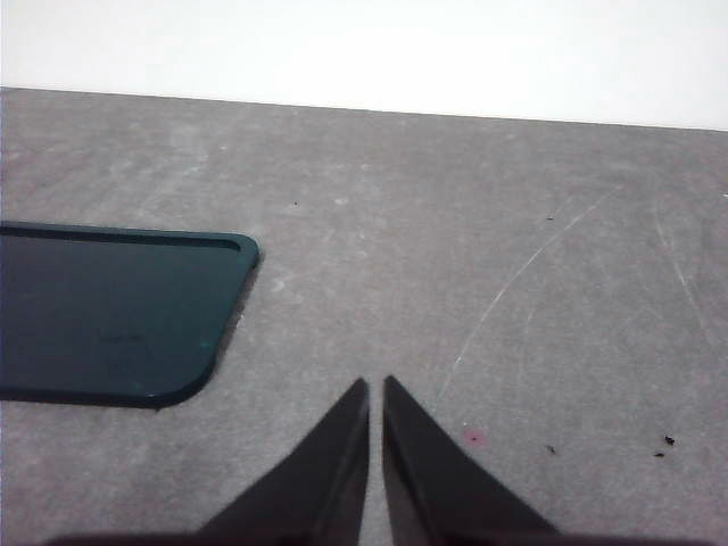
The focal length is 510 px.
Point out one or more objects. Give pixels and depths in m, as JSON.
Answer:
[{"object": "dark flat plate", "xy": [109, 314], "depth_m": 0.310}]

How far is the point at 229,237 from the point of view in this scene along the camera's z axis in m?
0.384

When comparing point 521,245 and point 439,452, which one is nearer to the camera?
point 439,452

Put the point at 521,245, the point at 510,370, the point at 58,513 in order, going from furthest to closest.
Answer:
the point at 521,245 → the point at 510,370 → the point at 58,513

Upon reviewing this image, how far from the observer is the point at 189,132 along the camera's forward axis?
0.583 metres

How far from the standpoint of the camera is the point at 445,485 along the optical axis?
7.7 cm

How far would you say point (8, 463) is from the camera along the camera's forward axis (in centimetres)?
22.8

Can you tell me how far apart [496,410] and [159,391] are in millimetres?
172

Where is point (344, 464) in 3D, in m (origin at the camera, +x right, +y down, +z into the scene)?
(-0.005, 0.032, 0.084)

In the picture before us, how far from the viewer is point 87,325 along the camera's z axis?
11.85 inches

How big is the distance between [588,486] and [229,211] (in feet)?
1.089

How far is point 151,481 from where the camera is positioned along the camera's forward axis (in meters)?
0.225

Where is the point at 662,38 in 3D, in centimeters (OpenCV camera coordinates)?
(34.4, -27.8, 61.1)

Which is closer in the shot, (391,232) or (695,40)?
(391,232)

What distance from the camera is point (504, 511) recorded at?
0.071 m

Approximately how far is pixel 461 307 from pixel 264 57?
48.0 cm

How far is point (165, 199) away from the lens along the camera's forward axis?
1.463 ft

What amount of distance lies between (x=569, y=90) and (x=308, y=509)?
0.689 metres
